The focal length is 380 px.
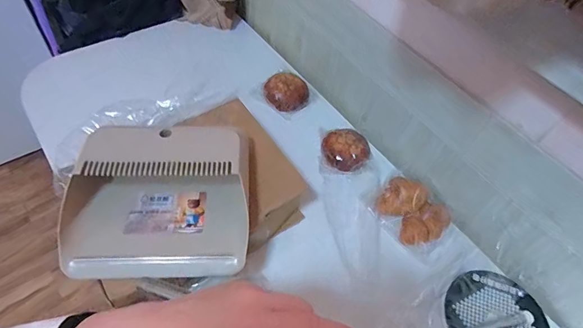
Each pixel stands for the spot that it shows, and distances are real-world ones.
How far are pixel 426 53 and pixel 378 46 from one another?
0.405 feet

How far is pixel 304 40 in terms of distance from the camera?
94.9 cm

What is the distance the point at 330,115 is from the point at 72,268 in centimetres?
60.5

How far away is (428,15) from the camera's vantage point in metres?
0.627

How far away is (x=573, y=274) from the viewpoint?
2.020ft

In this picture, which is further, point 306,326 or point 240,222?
point 240,222

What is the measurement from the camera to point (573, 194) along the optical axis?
1.845 ft

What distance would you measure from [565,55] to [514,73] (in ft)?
0.276

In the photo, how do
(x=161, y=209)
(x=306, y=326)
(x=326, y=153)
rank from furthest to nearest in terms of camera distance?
(x=326, y=153)
(x=161, y=209)
(x=306, y=326)

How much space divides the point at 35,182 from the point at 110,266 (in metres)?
1.165

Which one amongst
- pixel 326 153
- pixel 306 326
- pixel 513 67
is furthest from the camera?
pixel 326 153

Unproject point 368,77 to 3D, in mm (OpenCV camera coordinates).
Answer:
(167, -188, 826)

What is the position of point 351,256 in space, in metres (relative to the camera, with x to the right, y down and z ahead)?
(0.110, 0.172, 0.699)

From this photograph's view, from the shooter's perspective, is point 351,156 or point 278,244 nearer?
point 278,244

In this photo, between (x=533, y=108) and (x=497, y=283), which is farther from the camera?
(x=497, y=283)

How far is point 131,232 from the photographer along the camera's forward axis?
22.78 inches

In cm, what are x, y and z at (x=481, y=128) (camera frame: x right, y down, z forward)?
(31.8, -5.9, 63.6)

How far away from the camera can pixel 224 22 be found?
1061mm

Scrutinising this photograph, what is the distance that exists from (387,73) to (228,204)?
1.382ft

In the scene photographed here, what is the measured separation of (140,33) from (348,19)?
56.1cm

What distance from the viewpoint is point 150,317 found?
0.274 metres

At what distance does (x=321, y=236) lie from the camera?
2.378 feet

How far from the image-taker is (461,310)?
64.6 centimetres
